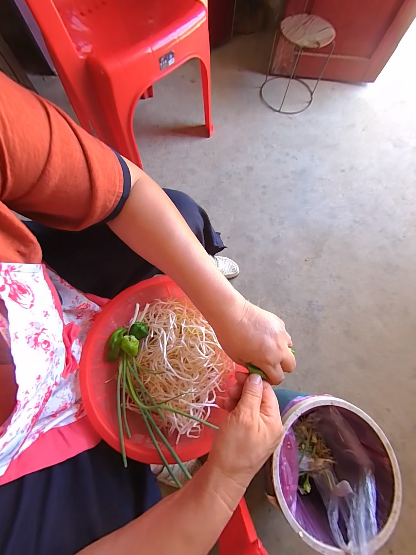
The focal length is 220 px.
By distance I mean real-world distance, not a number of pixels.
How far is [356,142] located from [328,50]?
0.417 meters

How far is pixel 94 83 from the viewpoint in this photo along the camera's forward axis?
1.939ft

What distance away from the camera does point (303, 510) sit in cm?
45.6

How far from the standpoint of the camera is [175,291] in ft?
1.499

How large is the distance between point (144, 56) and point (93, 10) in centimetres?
30.7

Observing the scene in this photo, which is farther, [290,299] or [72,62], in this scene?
[290,299]

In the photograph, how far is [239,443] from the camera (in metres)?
0.219

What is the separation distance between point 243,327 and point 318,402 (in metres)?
0.352

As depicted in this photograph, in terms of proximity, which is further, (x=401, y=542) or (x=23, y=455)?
(x=401, y=542)

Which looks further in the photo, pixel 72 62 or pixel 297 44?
pixel 297 44

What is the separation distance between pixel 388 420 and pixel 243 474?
793mm

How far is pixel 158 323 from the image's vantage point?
0.444 m

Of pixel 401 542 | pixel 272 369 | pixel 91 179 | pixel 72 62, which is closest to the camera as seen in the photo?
pixel 91 179

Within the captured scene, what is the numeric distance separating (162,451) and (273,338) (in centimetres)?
26.7

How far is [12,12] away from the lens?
0.866 meters

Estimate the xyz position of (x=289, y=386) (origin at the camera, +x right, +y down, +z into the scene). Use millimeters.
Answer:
(275, 371, 736)

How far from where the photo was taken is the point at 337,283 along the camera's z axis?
847 mm

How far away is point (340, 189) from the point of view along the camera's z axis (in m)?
0.974

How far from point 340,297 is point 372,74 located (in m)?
1.174

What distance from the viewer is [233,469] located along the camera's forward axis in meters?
0.213

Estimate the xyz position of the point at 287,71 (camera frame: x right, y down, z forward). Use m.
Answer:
(0.426, -1.103, 1.162)

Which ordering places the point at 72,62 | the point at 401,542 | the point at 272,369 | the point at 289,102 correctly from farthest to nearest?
the point at 289,102
the point at 401,542
the point at 72,62
the point at 272,369

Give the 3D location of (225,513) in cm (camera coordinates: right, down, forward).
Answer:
(1.6, 22.2, 20.4)
